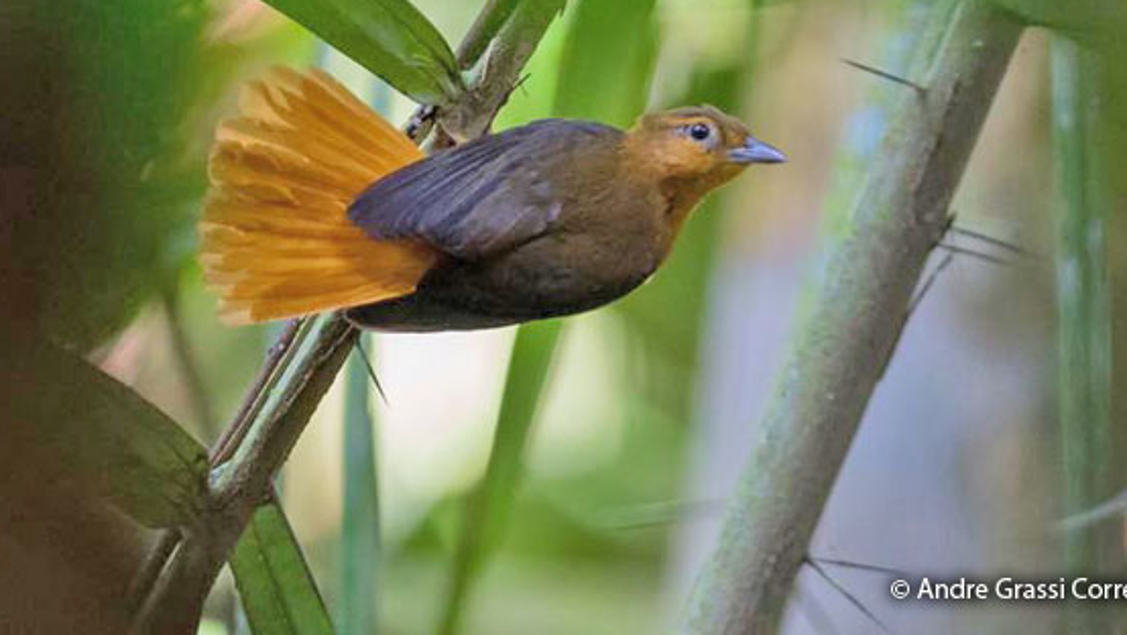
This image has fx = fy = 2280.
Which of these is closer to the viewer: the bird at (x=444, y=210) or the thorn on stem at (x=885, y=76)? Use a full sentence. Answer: Between the bird at (x=444, y=210) and the thorn on stem at (x=885, y=76), the one that comes first in depth is the bird.
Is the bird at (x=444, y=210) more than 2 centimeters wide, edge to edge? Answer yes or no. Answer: Yes.
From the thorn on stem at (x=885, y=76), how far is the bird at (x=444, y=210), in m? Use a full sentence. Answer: Between the thorn on stem at (x=885, y=76) and the bird at (x=444, y=210), the distance is 0.185 meters.
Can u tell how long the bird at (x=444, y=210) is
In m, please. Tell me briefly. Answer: The estimated length of the bird at (x=444, y=210) is 0.156 meters.
